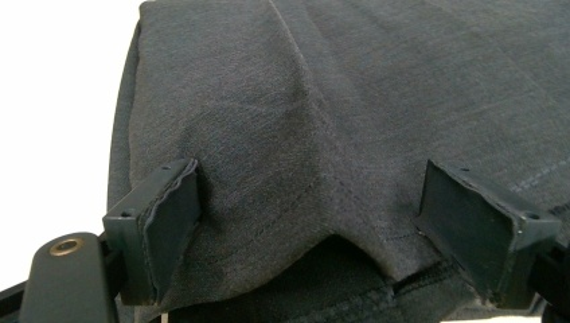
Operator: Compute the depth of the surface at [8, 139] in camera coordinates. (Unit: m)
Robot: 0.172 meters
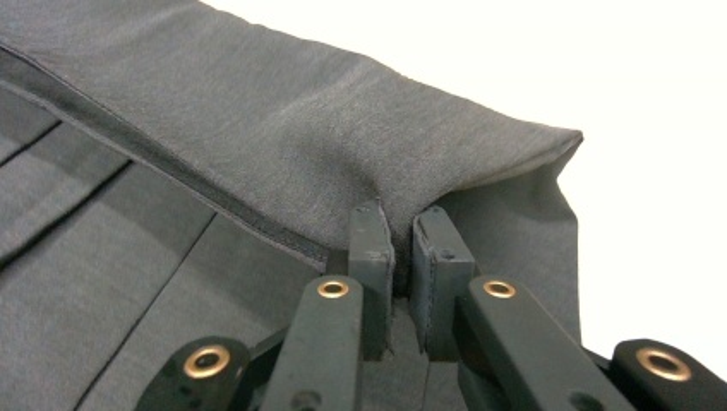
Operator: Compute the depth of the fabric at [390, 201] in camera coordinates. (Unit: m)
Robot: 0.124 meters
